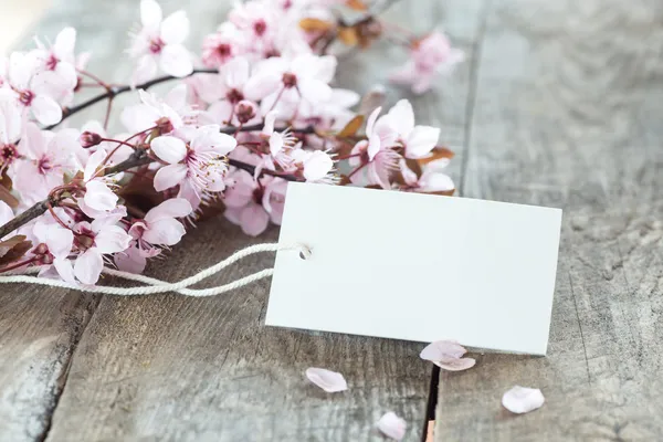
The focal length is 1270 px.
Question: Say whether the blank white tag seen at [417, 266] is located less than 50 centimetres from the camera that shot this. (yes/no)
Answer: Yes

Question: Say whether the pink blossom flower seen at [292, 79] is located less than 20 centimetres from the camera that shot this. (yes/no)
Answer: No

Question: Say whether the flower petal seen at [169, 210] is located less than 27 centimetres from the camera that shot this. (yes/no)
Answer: No

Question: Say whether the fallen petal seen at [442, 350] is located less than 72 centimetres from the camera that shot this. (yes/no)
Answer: Yes

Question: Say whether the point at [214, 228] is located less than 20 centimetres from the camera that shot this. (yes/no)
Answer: No

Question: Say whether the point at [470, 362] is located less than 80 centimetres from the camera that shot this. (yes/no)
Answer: Yes

